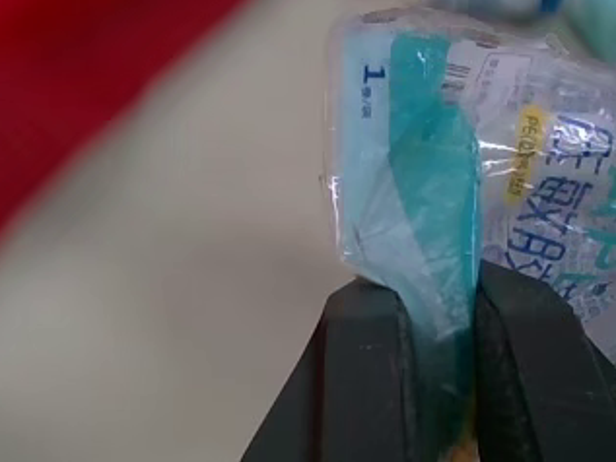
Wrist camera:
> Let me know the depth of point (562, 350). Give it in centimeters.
7.2 cm
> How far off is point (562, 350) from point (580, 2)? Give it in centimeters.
26.9 cm
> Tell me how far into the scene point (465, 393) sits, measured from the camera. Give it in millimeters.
89 mm
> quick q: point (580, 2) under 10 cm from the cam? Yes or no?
no
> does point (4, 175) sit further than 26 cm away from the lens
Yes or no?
no
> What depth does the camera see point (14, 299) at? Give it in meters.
0.170 m
